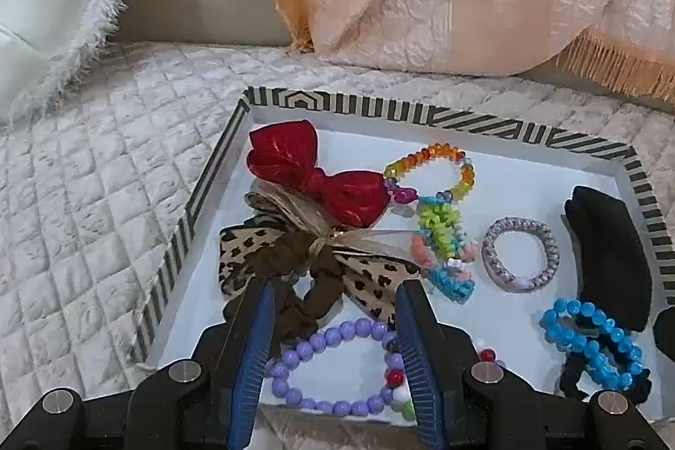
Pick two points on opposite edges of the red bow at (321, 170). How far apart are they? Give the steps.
Actual size ≈ 11.0 cm
Edge pixels: (252, 132), (386, 207)
Apparent size = √((386 − 252)² + (207 − 132)²) = 154 px
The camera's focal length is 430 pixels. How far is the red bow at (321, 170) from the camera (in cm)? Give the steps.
Depth = focal length × actual size / apparent size = 430 × 11.0 / 154 = 30.7 cm
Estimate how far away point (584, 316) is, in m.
0.220
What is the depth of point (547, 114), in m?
0.378
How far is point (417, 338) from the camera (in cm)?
9.4
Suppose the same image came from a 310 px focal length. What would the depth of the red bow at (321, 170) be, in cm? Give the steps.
Depth = focal length × actual size / apparent size = 310 × 11.0 / 154 = 22.1 cm
